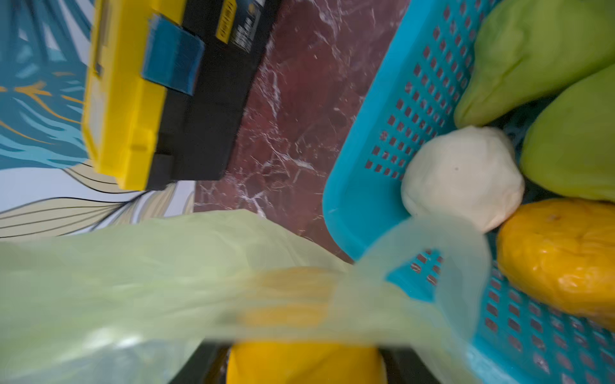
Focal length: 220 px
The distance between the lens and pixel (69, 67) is 368 mm.
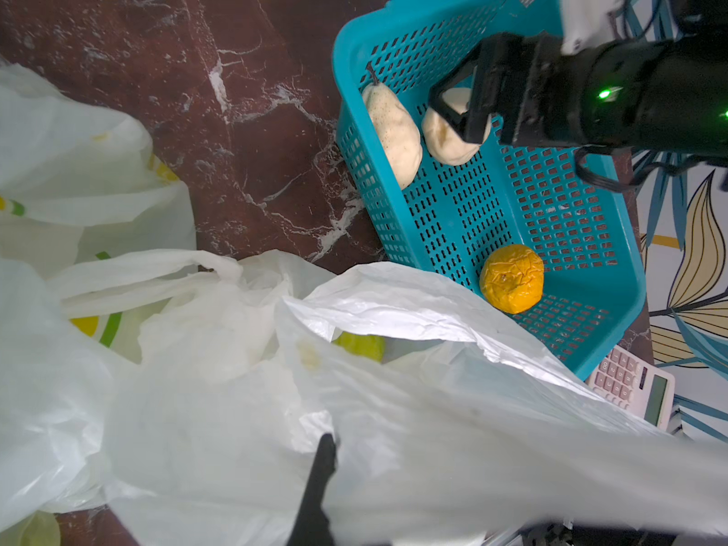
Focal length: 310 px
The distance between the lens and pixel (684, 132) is 182 mm.
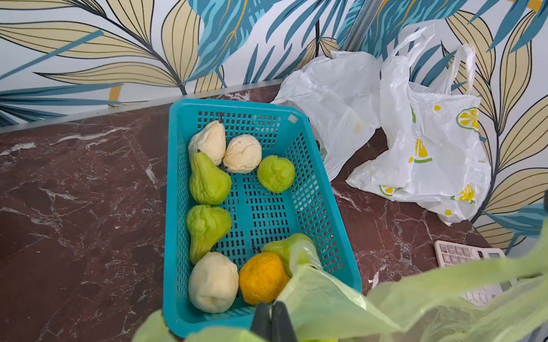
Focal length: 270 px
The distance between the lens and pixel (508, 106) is 581 mm.
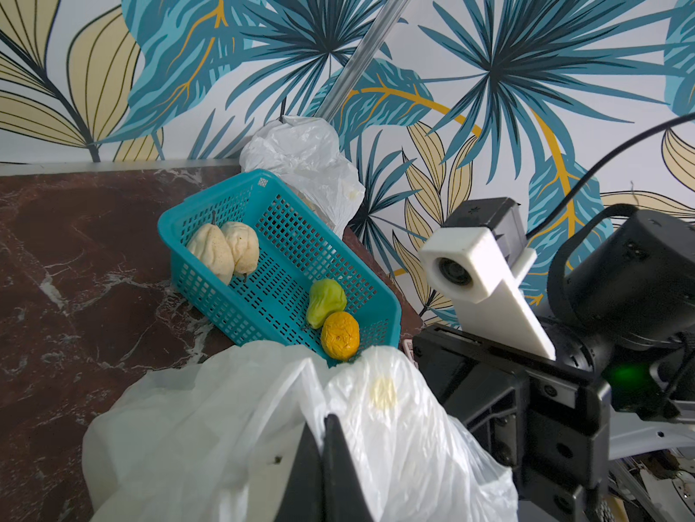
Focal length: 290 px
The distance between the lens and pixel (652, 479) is 1113 mm.
